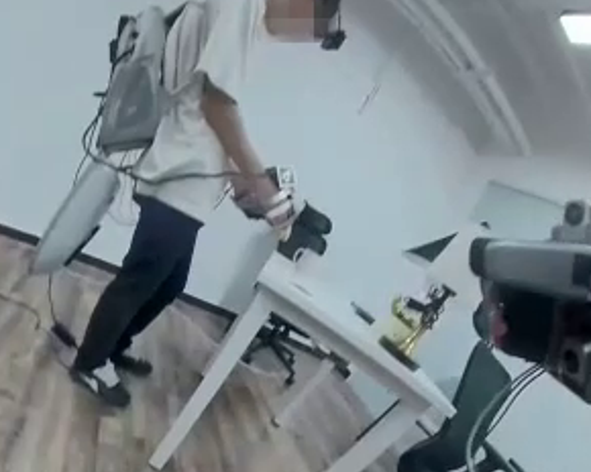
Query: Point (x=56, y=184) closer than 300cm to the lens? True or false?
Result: true
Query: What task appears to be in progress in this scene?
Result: A person wearing equipment appears to be using a hand-held device to handle items at a table.
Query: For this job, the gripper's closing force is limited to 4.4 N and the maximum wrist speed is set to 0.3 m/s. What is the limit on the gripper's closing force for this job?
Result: The gripper's closing force is limited to 4.4 N.
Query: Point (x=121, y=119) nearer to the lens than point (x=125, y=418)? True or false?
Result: true
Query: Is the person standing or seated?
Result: The person is standing.
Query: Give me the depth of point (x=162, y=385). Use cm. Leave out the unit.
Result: 120.2
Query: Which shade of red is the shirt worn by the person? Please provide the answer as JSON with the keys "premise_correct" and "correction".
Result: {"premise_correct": false, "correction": "The shirt is white, not red."}
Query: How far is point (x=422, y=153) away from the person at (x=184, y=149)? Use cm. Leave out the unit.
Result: 257.8
